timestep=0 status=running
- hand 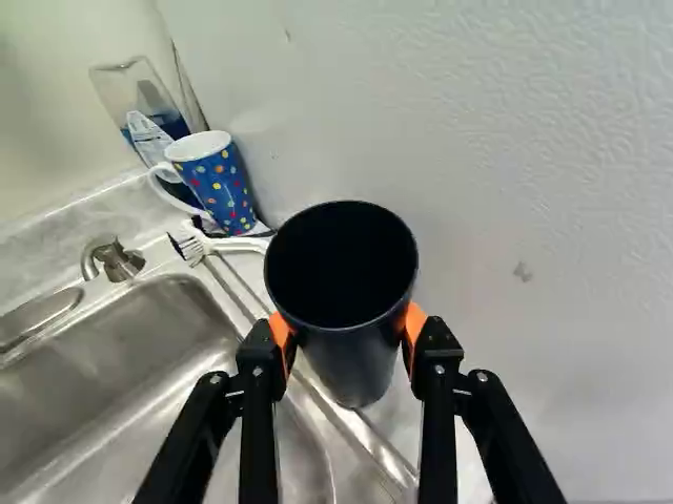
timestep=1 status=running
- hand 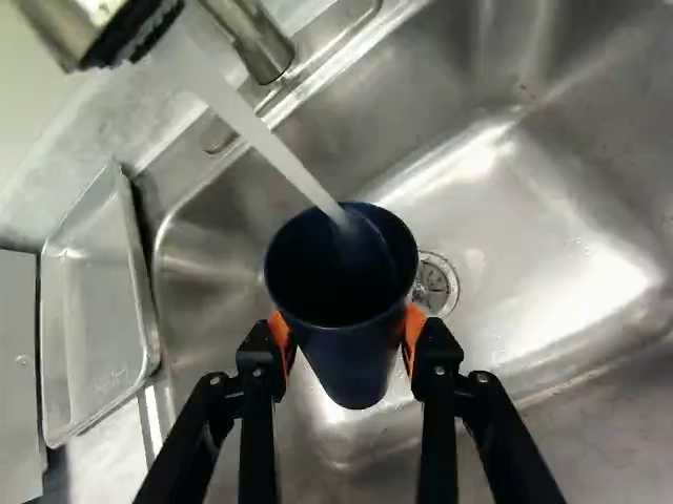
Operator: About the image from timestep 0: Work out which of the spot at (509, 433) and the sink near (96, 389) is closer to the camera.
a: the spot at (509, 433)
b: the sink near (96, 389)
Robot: a: the spot at (509, 433)
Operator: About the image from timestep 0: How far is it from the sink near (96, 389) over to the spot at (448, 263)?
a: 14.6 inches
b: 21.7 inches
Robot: b: 21.7 inches
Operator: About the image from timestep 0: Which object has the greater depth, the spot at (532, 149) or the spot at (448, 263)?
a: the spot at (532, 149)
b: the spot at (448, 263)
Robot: b: the spot at (448, 263)
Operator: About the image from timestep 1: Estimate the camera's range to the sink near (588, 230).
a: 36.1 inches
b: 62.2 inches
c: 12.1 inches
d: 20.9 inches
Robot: c: 12.1 inches
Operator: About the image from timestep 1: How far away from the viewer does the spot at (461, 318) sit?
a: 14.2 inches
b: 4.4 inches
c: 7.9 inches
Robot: a: 14.2 inches
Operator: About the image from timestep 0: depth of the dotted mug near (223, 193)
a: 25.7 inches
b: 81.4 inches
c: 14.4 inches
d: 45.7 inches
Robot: c: 14.4 inches
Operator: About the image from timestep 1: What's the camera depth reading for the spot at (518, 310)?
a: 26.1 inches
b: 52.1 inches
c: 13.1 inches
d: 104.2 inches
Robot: c: 13.1 inches
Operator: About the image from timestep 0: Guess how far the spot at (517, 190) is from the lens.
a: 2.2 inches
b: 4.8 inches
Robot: b: 4.8 inches
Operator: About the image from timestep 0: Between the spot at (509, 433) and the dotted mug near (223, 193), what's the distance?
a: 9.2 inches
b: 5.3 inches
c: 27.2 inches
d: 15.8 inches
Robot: d: 15.8 inches
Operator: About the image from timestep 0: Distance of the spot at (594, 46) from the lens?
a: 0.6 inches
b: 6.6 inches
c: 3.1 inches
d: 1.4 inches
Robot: c: 3.1 inches
